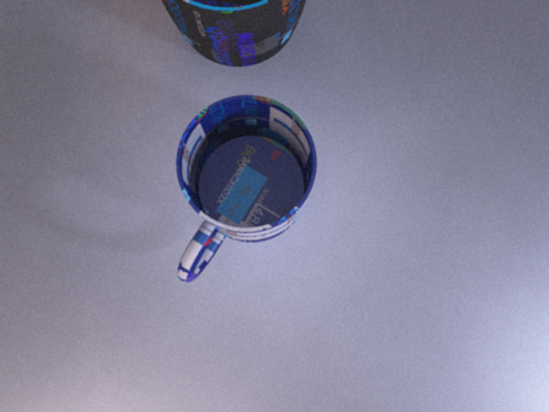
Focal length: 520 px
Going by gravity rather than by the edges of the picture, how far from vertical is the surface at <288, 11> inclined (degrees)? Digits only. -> 2
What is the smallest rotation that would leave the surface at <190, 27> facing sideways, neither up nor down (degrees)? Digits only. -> 3
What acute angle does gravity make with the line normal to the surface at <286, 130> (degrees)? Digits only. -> 89
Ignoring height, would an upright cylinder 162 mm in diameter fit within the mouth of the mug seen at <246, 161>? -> Nope.
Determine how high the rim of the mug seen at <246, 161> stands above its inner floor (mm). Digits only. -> 67
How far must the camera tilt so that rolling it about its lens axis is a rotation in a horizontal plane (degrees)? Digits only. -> 10
